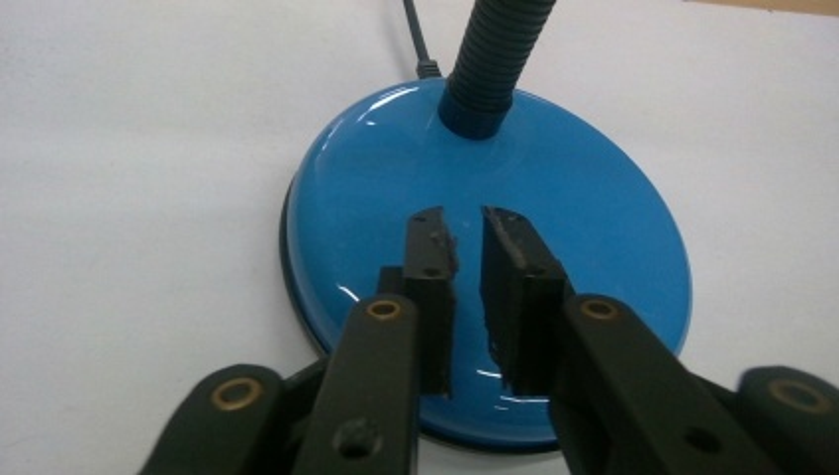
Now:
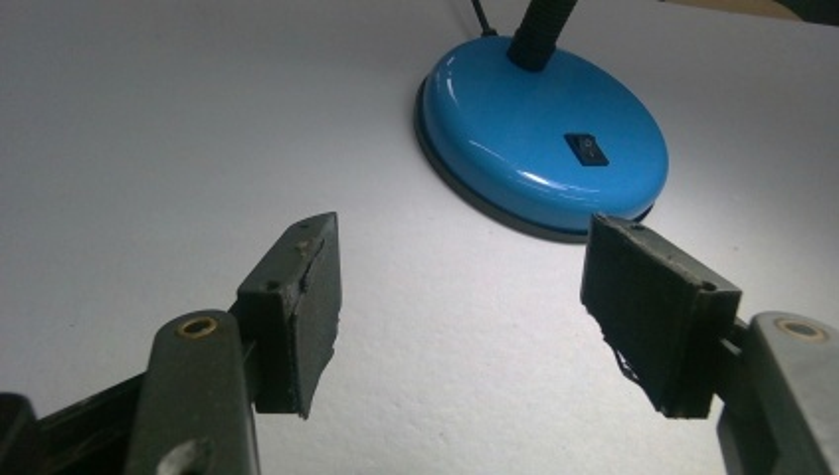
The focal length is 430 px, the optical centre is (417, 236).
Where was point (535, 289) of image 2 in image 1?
out of view
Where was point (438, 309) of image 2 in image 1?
out of view
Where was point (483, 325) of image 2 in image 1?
out of view
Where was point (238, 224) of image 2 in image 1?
out of view
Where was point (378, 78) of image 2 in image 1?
[244, 149]
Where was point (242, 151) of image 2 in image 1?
out of view
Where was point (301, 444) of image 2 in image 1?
out of view
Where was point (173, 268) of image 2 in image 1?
out of view
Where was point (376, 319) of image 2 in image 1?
out of view
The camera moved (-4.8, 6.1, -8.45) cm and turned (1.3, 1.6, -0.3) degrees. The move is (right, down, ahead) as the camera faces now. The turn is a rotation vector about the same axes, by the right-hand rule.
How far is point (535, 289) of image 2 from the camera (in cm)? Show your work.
Same point in image 1: out of view, so can't triangulate
Estimated depth ≈ 18.3 cm
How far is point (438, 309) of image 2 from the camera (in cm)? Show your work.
Same point in image 1: out of view, so can't triangulate
Estimated depth ≈ 16.6 cm
